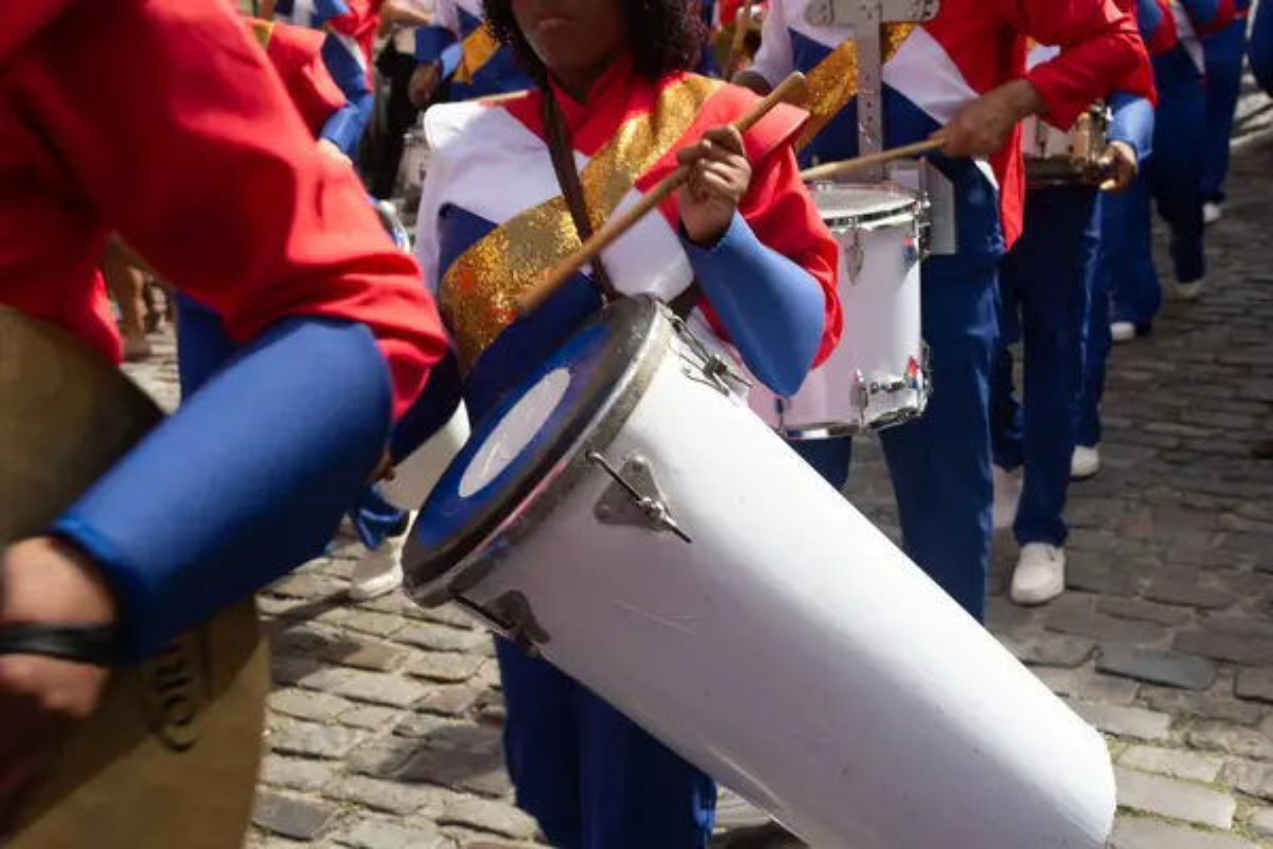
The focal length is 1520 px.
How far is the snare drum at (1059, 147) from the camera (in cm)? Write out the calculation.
Endpoints: (1023, 142), (1108, 142)
Physical size ≈ 21.0 cm
Apparent size = 1108 - 1023 = 85 px
Depth = focal length · physical size / apparent size = 1520 · 21.0 / 85 = 375.5 cm
